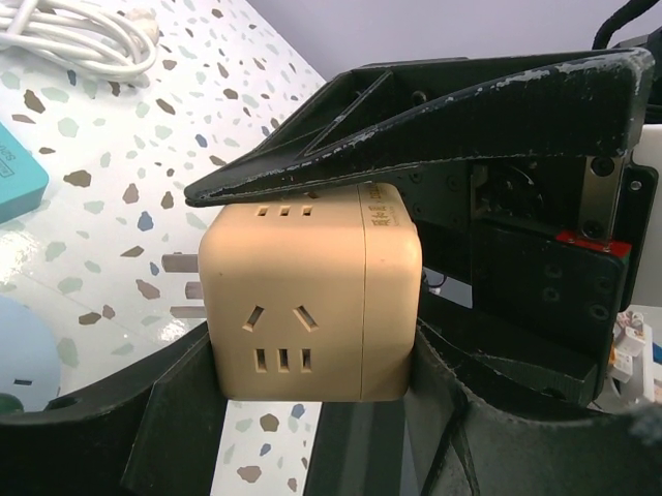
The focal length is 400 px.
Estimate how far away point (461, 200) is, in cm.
14.6
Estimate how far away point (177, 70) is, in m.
0.430
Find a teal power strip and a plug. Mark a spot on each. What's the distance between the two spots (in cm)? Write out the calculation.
Teal power strip: pixel (24, 180), depth ≈ 25.3 cm
Plug: pixel (311, 276), depth ≈ 9.9 cm
Gap across the image ≈ 20.0 cm
Depth gap = 25.3 − 9.9 = 15.4 cm
Straight-line distance = √(gap across the image² + depth gap²) = √(20.0² + 15.4²) = 25.2 cm
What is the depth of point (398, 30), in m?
0.614
